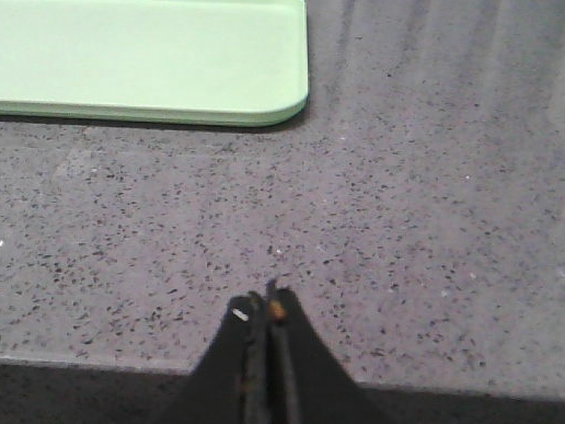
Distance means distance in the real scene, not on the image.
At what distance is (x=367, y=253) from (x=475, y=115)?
159 mm

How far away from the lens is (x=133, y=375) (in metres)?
0.17

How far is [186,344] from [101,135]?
161mm

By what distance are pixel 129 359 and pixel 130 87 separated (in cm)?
22.0

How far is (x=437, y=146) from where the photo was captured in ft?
1.00

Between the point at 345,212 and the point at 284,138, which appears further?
the point at 284,138

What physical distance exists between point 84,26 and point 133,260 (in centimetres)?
29.8

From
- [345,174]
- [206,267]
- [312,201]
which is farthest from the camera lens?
[345,174]

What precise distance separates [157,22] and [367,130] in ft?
0.80

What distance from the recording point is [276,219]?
24.3 cm

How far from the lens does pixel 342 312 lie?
199mm

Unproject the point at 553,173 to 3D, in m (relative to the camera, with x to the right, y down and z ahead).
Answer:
(0.138, -0.020, 0.285)

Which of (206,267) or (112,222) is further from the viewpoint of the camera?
(112,222)

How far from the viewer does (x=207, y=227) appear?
0.774 feet

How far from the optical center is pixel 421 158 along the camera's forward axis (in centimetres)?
29.3

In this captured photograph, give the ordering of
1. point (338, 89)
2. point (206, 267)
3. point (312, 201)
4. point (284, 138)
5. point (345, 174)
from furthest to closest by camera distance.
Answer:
point (338, 89) → point (284, 138) → point (345, 174) → point (312, 201) → point (206, 267)

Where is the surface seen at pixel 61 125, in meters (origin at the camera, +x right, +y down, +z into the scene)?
(-0.128, -0.050, 0.307)

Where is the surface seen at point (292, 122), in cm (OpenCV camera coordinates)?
(0.6, -5.4, 32.2)

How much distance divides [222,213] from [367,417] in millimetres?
179

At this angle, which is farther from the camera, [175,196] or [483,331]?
[175,196]

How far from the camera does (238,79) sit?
36.6cm

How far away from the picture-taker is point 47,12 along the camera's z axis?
0.47 metres

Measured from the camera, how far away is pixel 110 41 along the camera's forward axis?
16.21 inches
